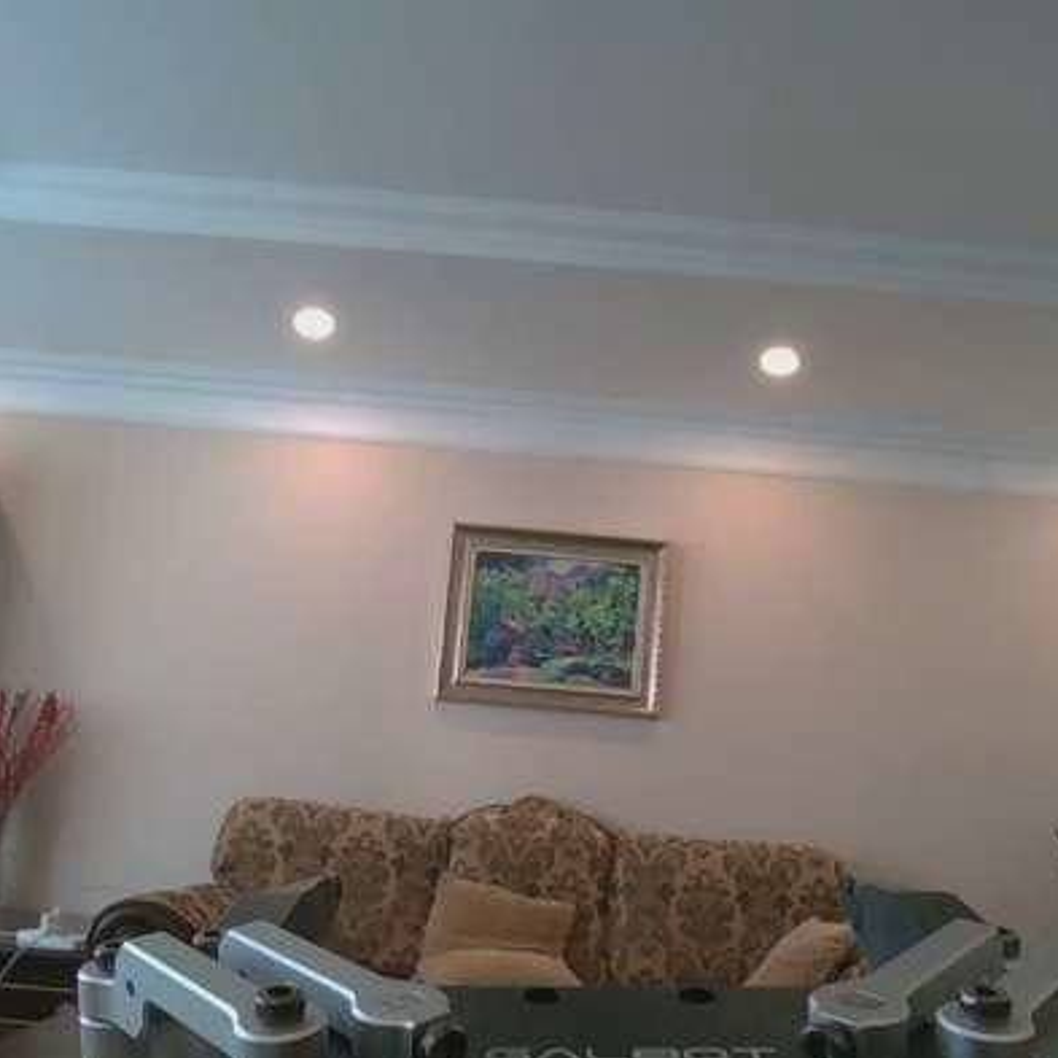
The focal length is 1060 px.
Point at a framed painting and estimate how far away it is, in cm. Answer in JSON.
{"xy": [558, 617], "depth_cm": 379.6}
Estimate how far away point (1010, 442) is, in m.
3.970
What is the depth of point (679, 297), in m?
3.108
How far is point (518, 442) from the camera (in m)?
3.905
